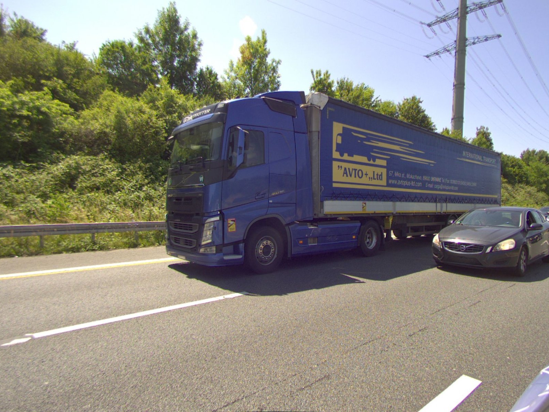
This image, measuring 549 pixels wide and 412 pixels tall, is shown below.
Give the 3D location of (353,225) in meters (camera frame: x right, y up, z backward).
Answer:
(2.11, -0.50, -9.04)

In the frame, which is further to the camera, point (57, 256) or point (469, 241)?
point (57, 256)

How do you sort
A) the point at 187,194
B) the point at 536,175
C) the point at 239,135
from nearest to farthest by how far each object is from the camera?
the point at 239,135
the point at 187,194
the point at 536,175

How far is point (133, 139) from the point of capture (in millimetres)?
17125

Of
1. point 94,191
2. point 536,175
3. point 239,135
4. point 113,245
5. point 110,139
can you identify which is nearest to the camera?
point 239,135

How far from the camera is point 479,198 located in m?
14.8

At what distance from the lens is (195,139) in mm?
8252

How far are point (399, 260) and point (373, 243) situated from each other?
49.7 inches

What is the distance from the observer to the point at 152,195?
14.7 metres

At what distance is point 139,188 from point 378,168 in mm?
10857

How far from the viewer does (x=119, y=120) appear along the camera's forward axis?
17793 millimetres

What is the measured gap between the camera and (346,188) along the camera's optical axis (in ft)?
28.8

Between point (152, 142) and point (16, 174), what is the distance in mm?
5957

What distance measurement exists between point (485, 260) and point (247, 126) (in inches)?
219

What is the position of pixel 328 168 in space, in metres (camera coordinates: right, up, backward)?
(1.33, 0.88, -8.35)

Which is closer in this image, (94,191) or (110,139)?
(94,191)

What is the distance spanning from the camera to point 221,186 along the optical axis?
664 cm

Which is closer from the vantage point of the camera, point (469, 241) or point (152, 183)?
point (469, 241)

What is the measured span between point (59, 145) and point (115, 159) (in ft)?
8.20

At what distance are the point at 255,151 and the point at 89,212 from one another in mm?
8290

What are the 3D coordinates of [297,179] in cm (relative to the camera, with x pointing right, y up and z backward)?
(53, 58, -777)

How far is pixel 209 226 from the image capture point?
6.88m

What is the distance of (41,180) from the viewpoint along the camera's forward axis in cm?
1272
